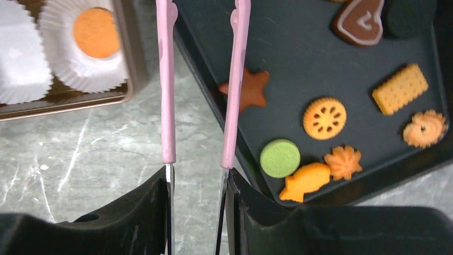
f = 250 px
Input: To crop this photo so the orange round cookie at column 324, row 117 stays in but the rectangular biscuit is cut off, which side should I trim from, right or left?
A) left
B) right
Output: B
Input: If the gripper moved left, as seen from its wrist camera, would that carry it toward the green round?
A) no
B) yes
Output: A
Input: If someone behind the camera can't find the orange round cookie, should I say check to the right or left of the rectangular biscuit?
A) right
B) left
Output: B
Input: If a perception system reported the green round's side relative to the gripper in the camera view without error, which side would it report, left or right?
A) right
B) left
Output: A
